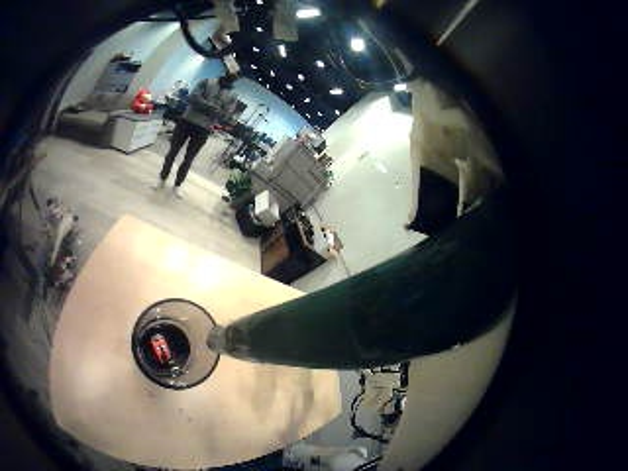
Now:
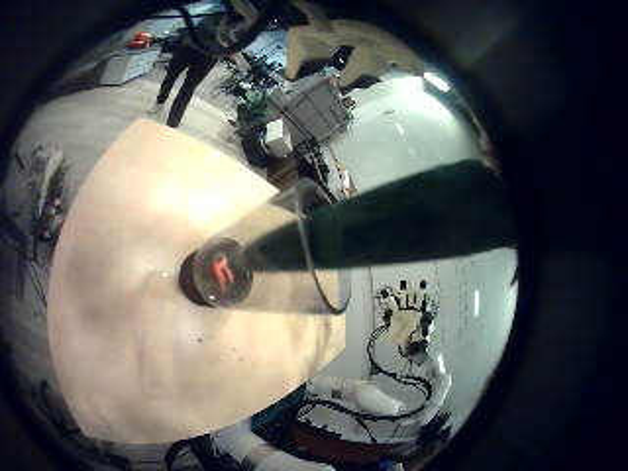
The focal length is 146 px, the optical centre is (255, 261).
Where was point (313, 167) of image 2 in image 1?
[298, 233]
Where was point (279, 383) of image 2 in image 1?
[237, 447]
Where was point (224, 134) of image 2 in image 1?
[219, 208]
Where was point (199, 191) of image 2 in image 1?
[163, 281]
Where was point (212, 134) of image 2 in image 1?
[209, 209]
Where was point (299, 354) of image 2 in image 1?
[264, 424]
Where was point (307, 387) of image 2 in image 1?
[285, 455]
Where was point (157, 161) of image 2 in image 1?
[134, 257]
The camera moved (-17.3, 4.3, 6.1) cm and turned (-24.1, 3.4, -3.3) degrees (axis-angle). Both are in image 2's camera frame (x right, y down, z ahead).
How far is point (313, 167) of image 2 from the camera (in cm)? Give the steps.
Match in image 1: (298, 233)
Lens distortion: too large to triangulate
Depth by eye ≈ 133.7 cm
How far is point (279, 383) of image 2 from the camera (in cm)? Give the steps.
Match in image 1: (237, 447)
Lens distortion: too large to triangulate
Depth by eye ≈ 35.4 cm
